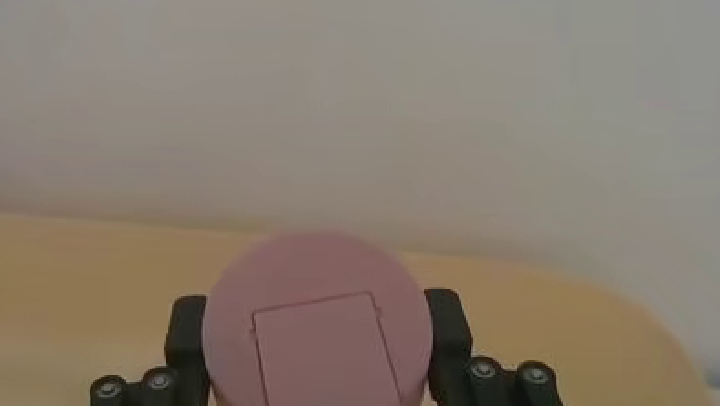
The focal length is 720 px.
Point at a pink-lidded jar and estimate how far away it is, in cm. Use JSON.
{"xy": [304, 390], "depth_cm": 15.1}
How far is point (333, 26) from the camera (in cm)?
28.1
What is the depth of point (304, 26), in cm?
28.2
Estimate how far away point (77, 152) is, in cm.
32.8
